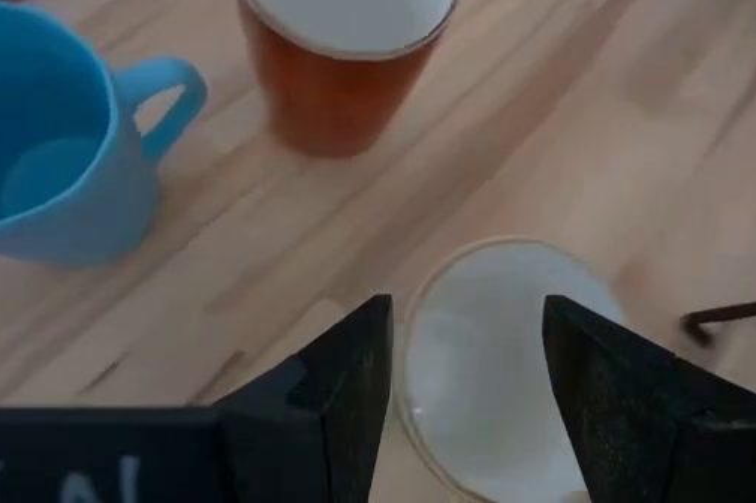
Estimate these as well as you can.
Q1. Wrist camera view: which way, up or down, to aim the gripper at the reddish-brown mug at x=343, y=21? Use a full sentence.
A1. In this camera frame, the fingers aim at the reddish-brown mug at x=343, y=21 once they move up.

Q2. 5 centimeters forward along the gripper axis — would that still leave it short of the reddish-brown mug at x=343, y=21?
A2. Yes.

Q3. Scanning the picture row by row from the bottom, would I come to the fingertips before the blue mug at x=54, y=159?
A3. Yes.

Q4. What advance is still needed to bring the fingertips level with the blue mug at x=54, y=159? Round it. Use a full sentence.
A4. In the pointing direction, the distance still to close between the jaws and the blue mug at x=54, y=159 is 15 centimeters.

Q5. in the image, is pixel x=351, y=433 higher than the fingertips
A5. No.

